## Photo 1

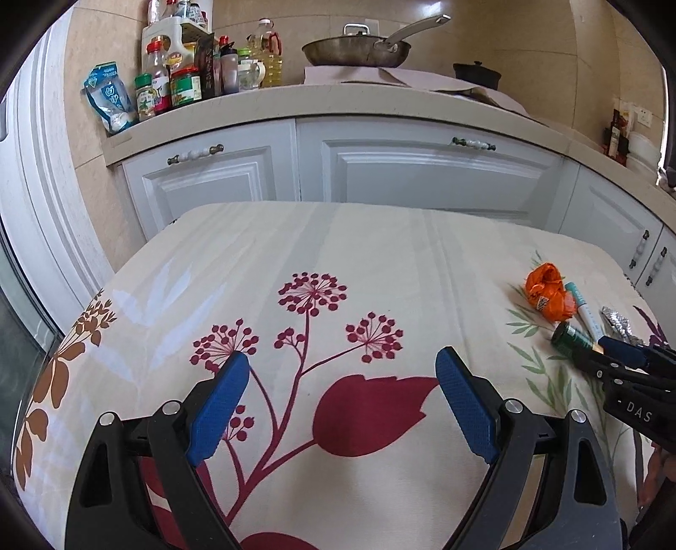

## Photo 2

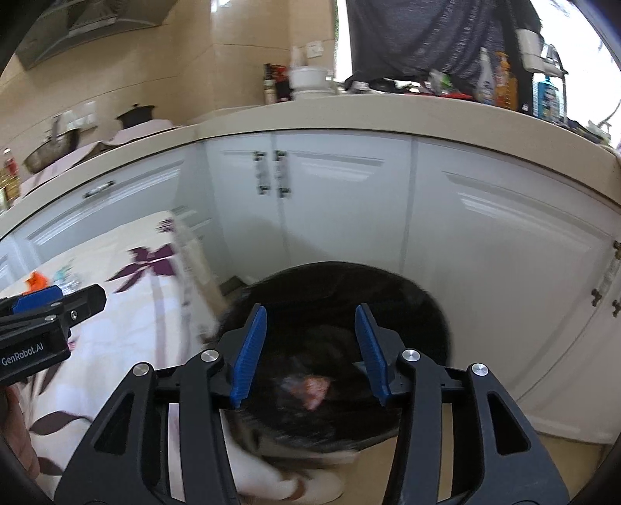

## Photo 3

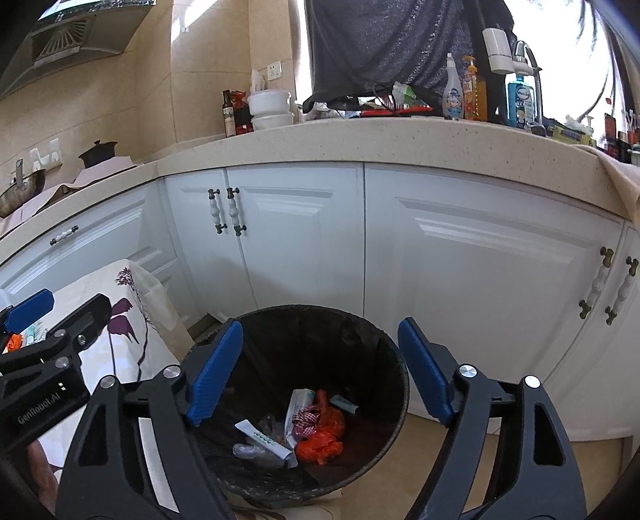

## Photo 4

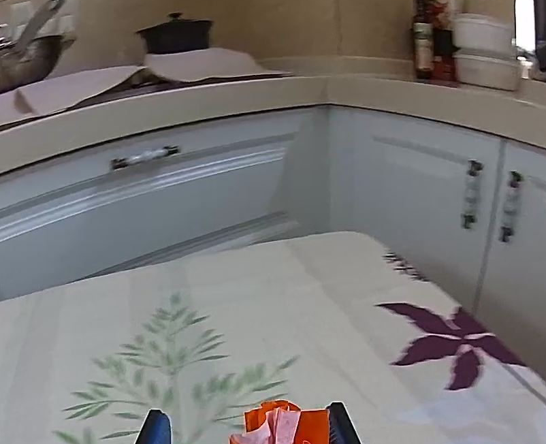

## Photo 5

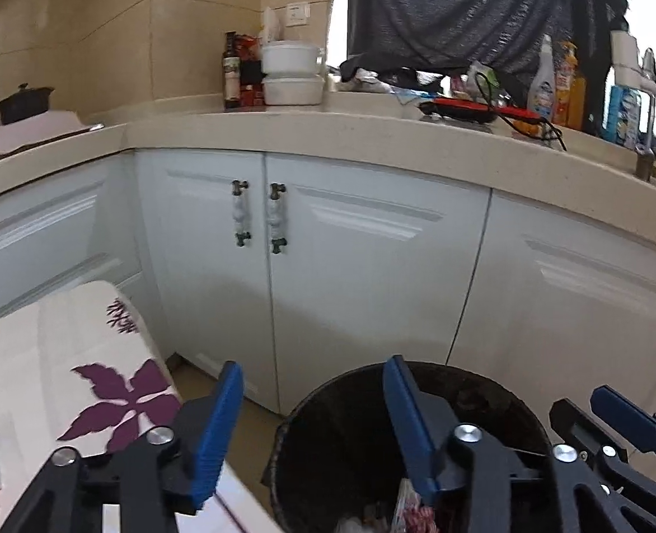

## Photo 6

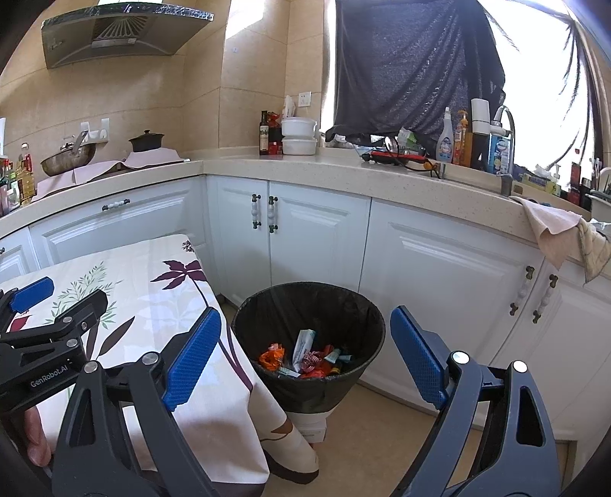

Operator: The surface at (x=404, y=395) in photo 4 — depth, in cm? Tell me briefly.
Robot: 25.7 centimeters from the camera.
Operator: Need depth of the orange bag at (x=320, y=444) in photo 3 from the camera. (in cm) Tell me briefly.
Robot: I'd estimate 25.7 centimeters.
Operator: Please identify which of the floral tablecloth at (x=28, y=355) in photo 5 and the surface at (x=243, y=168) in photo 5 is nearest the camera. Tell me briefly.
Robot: The floral tablecloth at (x=28, y=355) in photo 5 sits closer.
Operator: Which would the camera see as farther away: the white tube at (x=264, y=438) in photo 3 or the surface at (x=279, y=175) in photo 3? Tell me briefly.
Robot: Farther: the surface at (x=279, y=175) in photo 3
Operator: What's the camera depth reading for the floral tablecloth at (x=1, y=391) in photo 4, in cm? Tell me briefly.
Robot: It's roughly 26.8 centimeters from the lens.
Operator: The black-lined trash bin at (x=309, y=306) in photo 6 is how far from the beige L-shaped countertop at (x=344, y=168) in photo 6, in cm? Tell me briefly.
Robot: Around 32.3 centimeters.
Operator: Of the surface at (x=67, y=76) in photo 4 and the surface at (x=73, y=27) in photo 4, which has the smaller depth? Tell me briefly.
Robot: Pretty sure it's the surface at (x=67, y=76) in photo 4.
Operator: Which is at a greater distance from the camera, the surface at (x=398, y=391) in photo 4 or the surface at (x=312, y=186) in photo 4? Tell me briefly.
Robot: The surface at (x=312, y=186) in photo 4, by depth.
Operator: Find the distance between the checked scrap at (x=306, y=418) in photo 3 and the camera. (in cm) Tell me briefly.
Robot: Roughly 28.3 centimeters.
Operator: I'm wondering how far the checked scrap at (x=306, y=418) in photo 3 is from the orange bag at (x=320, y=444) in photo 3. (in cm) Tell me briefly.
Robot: Approximately 4.3 centimeters.
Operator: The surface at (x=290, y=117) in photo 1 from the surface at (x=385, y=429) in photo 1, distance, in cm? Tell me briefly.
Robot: Close to 48.7 centimeters.
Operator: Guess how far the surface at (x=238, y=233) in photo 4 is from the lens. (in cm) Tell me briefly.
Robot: Its depth is about 84.0 centimeters.
